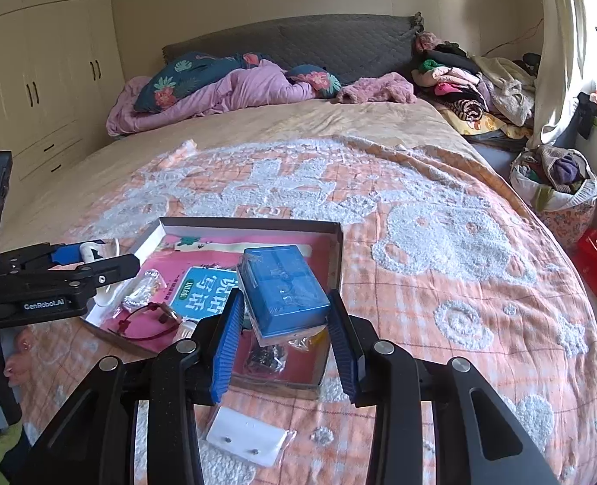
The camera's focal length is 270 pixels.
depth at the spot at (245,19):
64 in
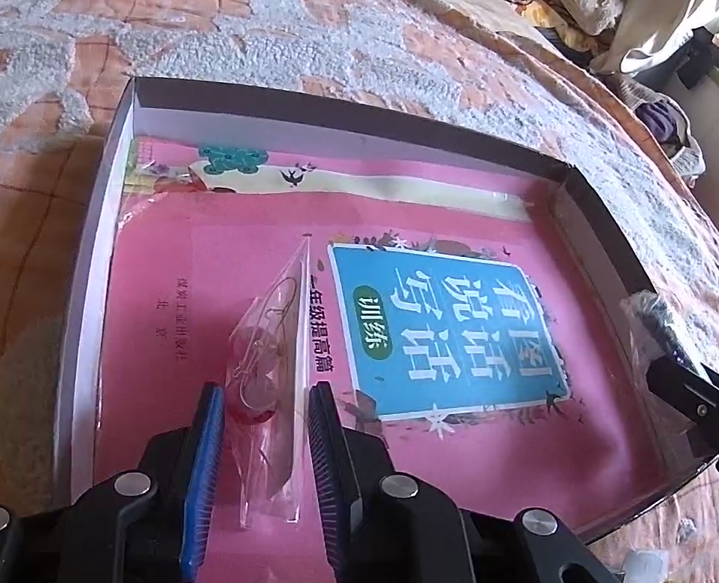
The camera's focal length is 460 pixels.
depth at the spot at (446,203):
11 in
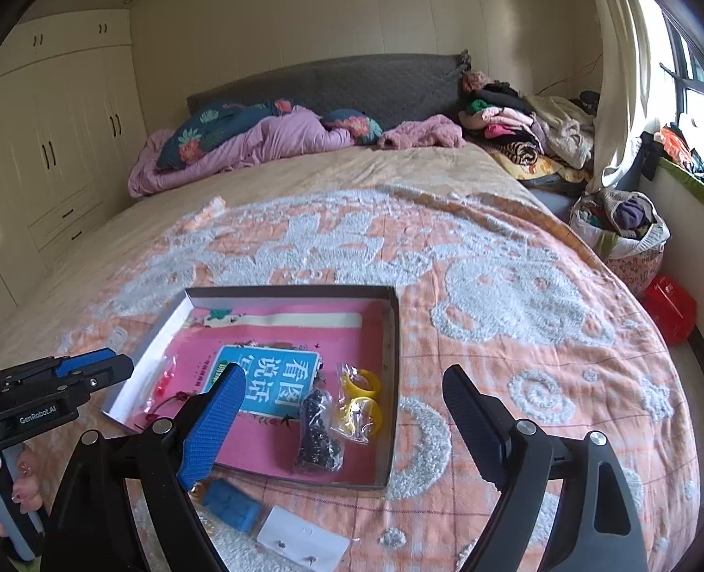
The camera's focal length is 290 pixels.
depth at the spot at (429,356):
11 in
